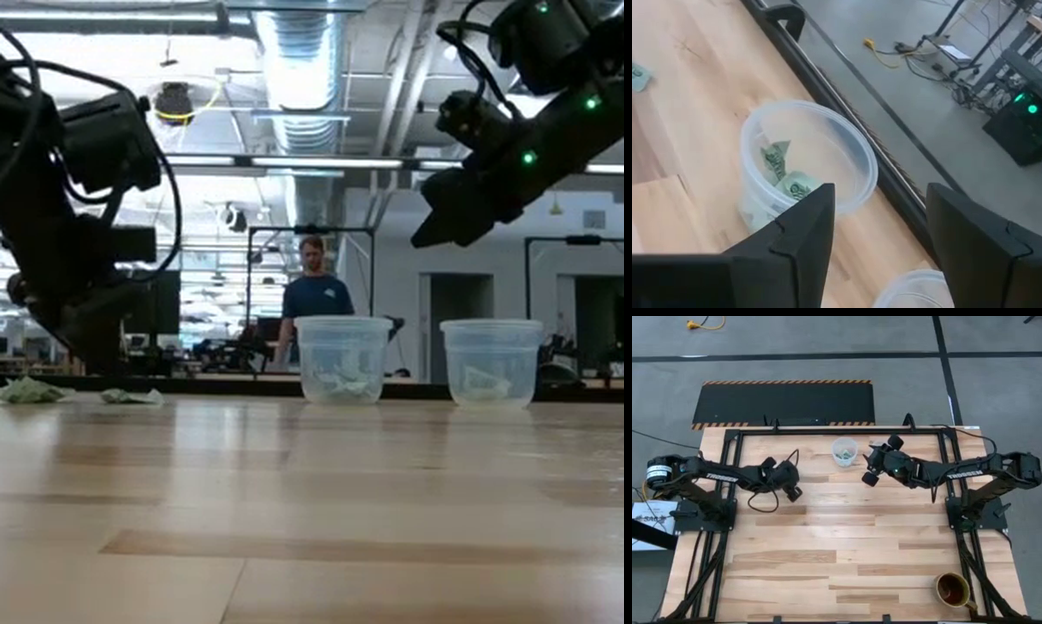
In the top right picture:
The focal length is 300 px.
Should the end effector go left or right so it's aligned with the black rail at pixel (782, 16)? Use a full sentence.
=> The black rail at pixel (782, 16) is positioned to the gripper's left.
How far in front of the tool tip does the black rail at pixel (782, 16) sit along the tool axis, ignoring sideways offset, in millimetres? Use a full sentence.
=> Only counting the approach direction, the black rail at pixel (782, 16) is forward of the fingertip plane by 411 mm.
